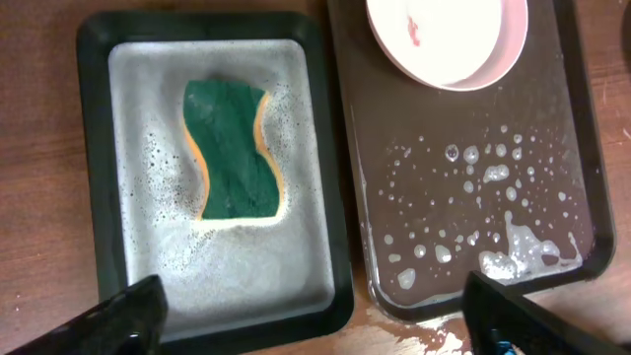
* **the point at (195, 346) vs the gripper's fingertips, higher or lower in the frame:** lower
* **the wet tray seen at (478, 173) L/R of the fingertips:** right
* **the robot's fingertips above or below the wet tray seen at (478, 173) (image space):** below
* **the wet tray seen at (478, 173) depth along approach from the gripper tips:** 9.5 inches
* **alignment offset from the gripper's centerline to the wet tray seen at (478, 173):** 6.9 inches to the right; 2.9 inches down
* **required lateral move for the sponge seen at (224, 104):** left
